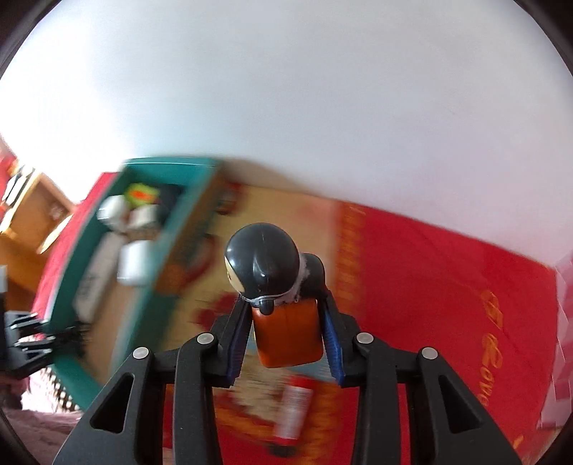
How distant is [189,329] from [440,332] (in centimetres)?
27.5

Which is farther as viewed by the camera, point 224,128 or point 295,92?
point 224,128

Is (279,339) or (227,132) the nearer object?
(279,339)

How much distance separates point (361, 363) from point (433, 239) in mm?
237

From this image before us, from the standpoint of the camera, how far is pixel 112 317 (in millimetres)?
217

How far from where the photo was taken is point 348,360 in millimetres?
66

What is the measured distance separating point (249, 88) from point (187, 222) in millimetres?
168

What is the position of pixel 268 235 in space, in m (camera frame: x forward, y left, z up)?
(0.088, 0.006, 0.001)

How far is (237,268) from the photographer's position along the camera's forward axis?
85 mm

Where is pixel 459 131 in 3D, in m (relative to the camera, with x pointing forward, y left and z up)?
(0.155, -0.183, 0.111)

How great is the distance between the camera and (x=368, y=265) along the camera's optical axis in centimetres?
22.6

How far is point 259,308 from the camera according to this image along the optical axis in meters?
0.090

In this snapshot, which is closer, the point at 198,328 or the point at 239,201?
the point at 198,328

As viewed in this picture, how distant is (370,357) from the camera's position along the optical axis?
0.063m

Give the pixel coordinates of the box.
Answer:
(86, 256)

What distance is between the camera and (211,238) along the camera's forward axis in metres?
0.269

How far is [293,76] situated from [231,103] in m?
0.080

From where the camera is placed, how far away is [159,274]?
208 millimetres

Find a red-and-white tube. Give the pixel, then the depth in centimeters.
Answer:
[294, 408], 16.1 centimeters
